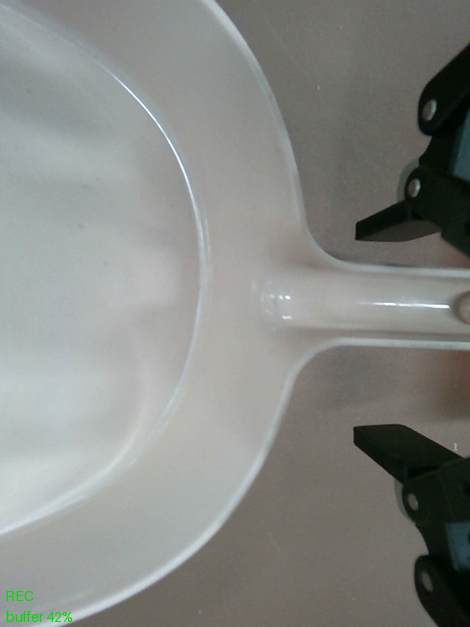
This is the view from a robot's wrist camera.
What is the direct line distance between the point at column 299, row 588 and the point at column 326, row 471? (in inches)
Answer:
2.9 inches
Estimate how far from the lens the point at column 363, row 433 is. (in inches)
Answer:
5.8 inches
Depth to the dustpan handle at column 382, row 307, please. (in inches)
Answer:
5.1 inches
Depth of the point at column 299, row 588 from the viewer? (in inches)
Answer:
8.9 inches
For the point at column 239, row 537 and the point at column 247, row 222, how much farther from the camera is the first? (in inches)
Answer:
2.3 inches
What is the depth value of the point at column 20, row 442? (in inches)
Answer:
5.6 inches
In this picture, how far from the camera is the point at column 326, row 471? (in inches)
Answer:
8.9 inches
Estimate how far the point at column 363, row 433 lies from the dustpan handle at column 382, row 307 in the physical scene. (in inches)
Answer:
2.0 inches
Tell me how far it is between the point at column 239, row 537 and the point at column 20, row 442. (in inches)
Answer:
5.0 inches
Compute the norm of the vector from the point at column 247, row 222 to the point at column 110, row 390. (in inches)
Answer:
3.5 inches
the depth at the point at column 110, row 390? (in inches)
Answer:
6.2 inches
